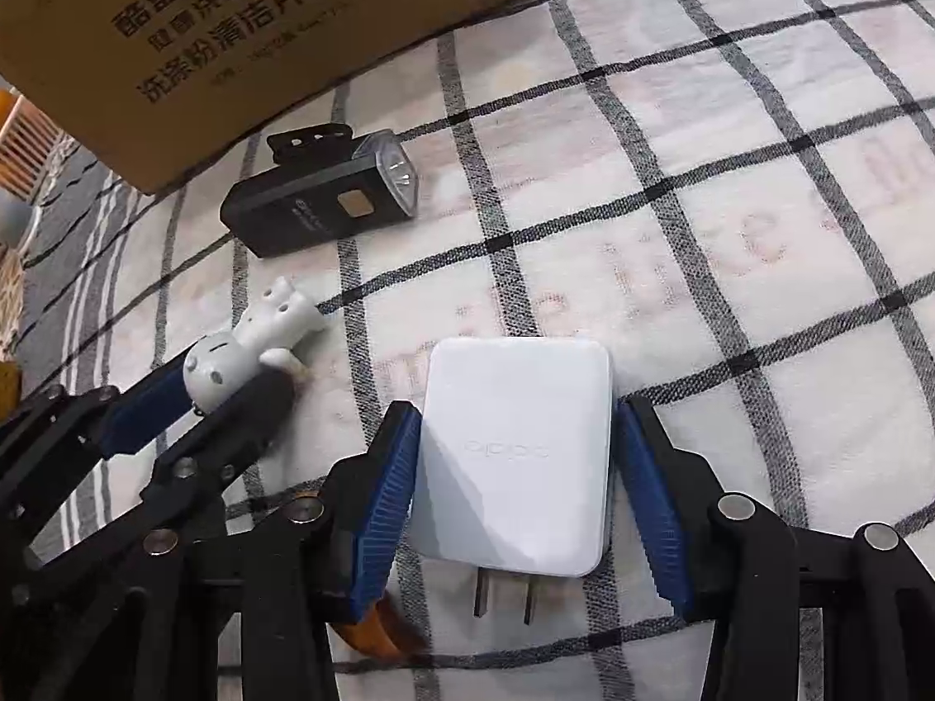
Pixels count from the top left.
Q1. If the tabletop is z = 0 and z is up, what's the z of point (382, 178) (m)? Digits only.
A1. 0.022

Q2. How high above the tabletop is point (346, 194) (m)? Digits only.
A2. 0.019

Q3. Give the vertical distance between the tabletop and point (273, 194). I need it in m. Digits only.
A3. 0.027

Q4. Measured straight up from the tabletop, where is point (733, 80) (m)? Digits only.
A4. 0.000

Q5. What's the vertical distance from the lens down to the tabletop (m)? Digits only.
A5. 0.131

